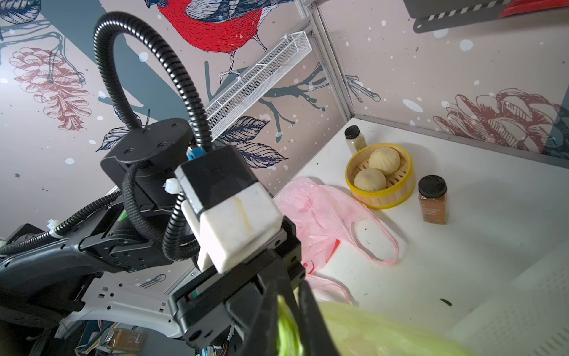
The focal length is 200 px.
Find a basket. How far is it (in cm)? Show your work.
Pixel: (388, 198)
Opposite edges: (374, 144), (386, 208)
Size in the image = sqrt((386 - 374)^2 + (208 - 144)^2) = 65 px
True size ≈ 17.0 cm
Depth = focal length * true size / size in the image = 200 * 17.0 / 65 = 52.3 cm
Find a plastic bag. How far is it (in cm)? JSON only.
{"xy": [323, 211], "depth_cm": 57.8}
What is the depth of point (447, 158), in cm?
49.9
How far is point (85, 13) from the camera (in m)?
0.434
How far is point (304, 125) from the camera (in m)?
0.793
